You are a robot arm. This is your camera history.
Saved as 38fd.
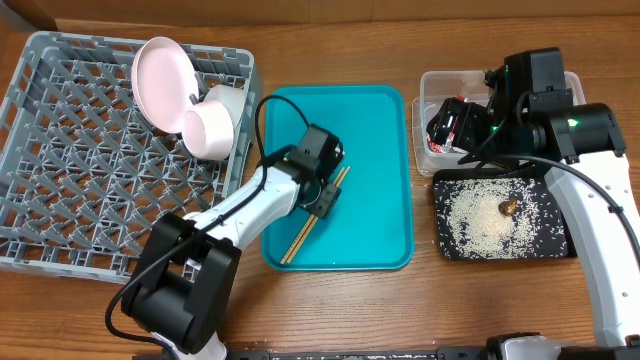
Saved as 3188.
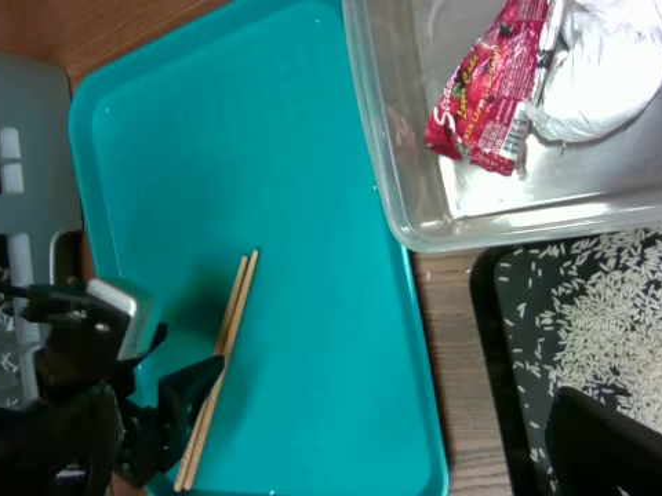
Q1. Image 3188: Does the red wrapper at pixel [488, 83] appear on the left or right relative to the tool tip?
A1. Right

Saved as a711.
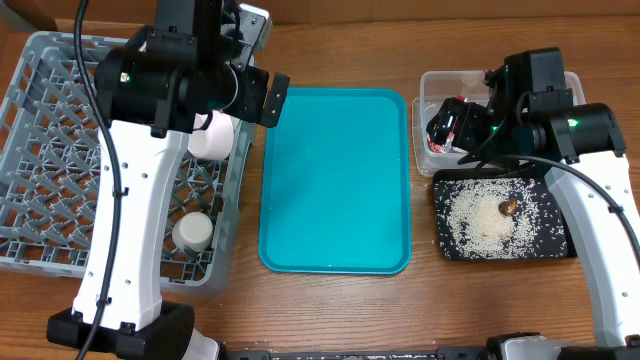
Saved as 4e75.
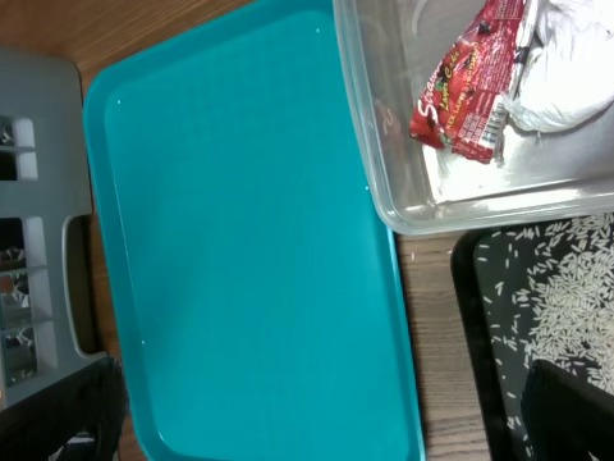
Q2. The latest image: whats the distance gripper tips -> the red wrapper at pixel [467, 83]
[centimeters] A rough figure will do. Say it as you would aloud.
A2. Twenty-three centimetres

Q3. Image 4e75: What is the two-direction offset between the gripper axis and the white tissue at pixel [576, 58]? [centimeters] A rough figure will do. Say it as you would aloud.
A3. Fourteen centimetres right; six centimetres up

